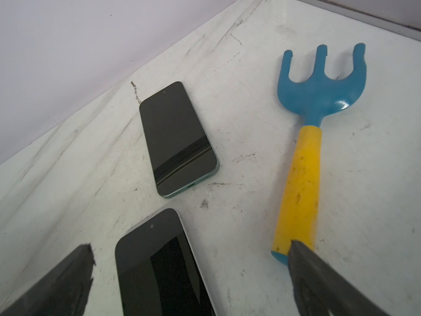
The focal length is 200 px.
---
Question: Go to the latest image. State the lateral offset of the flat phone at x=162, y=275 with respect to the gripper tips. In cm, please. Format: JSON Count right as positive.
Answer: {"right_cm": -2.2}

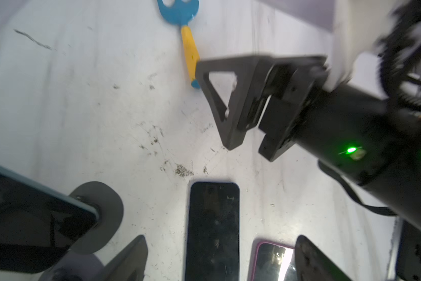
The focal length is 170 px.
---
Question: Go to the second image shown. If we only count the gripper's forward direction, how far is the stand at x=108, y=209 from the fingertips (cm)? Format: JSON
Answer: {"value_cm": 11.2}

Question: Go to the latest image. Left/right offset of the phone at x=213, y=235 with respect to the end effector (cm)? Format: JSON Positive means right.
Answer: {"right_cm": -1.4}

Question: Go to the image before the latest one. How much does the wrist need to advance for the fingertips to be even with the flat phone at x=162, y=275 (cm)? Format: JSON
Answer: {"value_cm": 4.1}

